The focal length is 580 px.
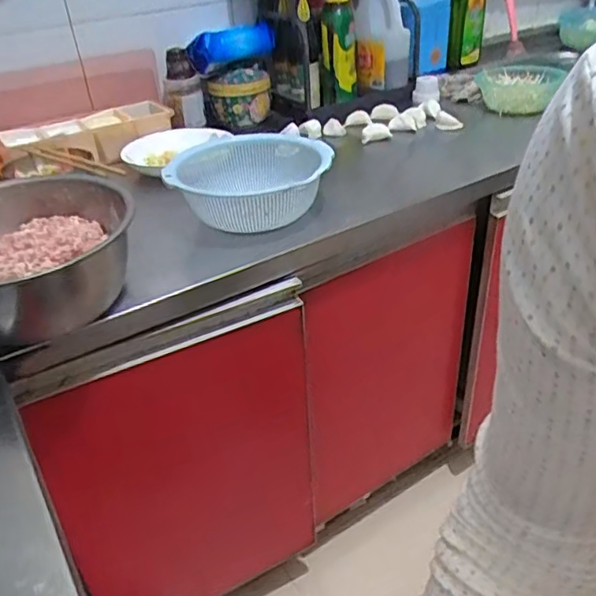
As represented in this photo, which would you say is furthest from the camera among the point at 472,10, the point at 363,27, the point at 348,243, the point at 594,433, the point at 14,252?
the point at 472,10

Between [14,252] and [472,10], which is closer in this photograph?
[14,252]

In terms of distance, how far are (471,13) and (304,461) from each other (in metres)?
1.132

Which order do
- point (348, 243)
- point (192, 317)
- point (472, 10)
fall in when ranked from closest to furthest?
point (192, 317), point (348, 243), point (472, 10)

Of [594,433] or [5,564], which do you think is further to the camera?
[5,564]

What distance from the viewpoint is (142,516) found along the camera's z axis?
3.037 ft

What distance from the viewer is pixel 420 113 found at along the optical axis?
112.9 cm

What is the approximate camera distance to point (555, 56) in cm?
166.5

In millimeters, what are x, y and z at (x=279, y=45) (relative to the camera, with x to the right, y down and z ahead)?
(-37, -503, 1159)

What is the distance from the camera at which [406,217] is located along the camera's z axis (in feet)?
2.860

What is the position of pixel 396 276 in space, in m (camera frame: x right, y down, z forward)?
(0.164, -0.036, 0.971)

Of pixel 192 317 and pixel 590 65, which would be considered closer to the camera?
pixel 590 65

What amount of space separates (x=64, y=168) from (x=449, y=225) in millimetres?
638

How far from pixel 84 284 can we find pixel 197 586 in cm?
67.3

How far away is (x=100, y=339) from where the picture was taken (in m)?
0.677

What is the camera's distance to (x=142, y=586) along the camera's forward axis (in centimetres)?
98.0

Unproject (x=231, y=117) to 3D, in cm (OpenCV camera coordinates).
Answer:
(-13.2, -35.8, 115.2)

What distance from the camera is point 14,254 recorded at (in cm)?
64.9

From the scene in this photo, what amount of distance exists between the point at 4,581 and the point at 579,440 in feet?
1.249

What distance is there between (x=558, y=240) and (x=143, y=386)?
2.064ft

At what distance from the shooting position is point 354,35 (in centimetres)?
118.2

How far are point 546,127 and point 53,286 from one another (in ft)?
1.599

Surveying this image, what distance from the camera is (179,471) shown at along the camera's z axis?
0.919m
